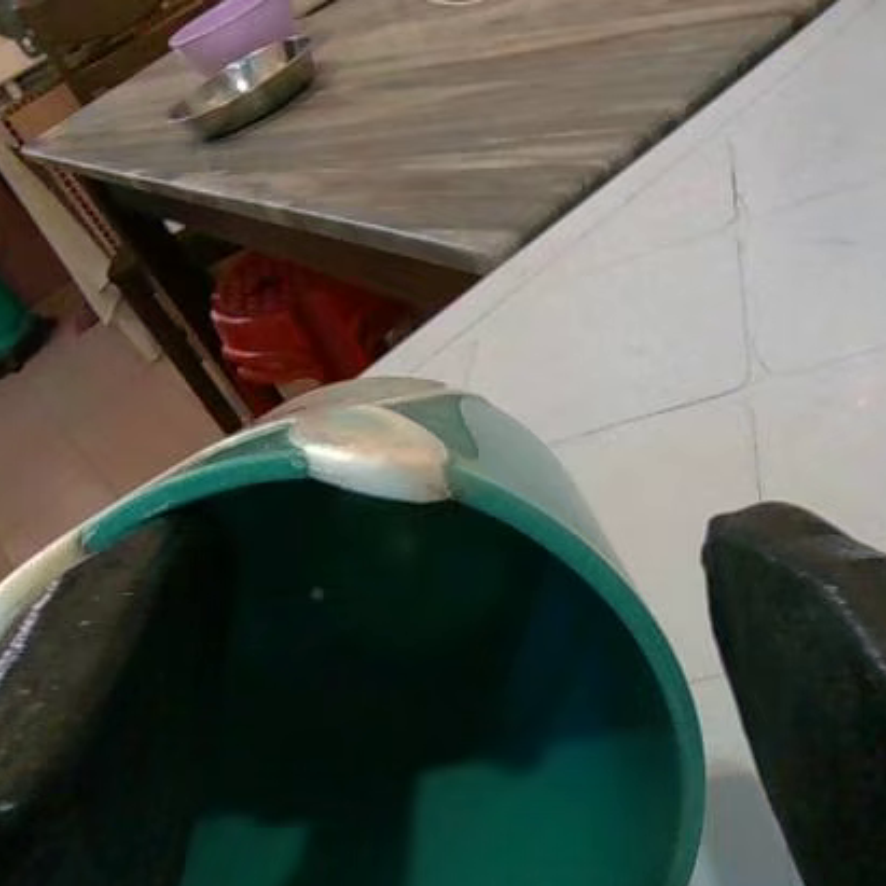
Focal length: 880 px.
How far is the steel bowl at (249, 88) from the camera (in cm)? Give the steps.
Actual span: about 15.8 cm
Opposite edges: (179, 124), (310, 58)
Apparent span = sqrt((310 - 179)^2 + (124 - 58)^2) = 147 px
Depth = focal length * actual span / apparent span = 880 * 15.8 / 147 = 94.6 cm
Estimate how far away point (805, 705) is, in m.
0.07
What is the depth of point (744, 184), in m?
0.41
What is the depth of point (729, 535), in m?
0.09
